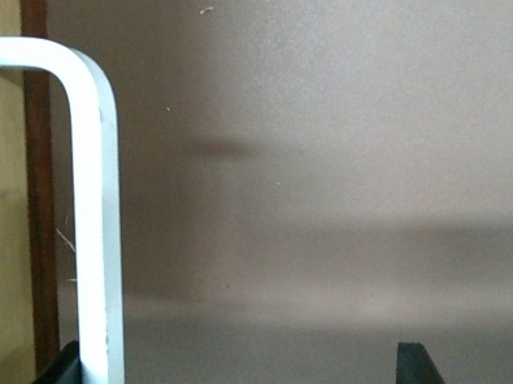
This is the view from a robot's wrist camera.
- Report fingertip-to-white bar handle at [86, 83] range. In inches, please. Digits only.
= 3.9
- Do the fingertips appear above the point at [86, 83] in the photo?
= no
